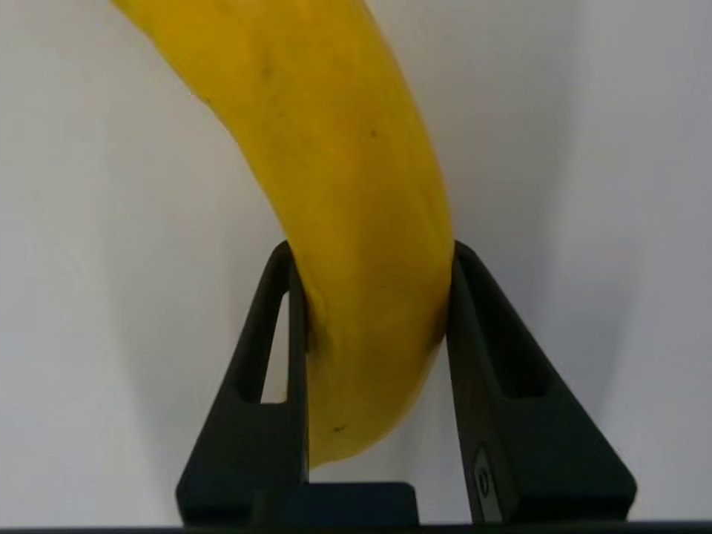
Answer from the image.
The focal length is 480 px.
What is the distance between pixel <451, 171> and pixel <139, 47>, measured point to point in inches? Just the number.
Answer:
3.6
Pixel <610, 397> closer than 10 inches to the lens? Answer yes or no.
Answer:
yes
Depth estimate for pixel <451, 171>, please. (Unit: inches) Just the number.
Answer:
5.3
How far does pixel <139, 47> lie from the point of view of this shot in inches? Just the number.
Answer:
4.9
I'd like the distance from the camera to pixel <107, 101>. (Unit: inches) Just the number.
Answer:
5.1
checking depth order, pixel <690, 184> or pixel <438, 463> nearer the camera?
Answer:
pixel <690, 184>
Tell me how far it is between pixel <107, 101> and pixel <438, 463>. (Unit: inches) Just the number.
Answer:
6.4
Distance of pixel <76, 489> from the lens in inches? Just the number.
Answer:
7.4
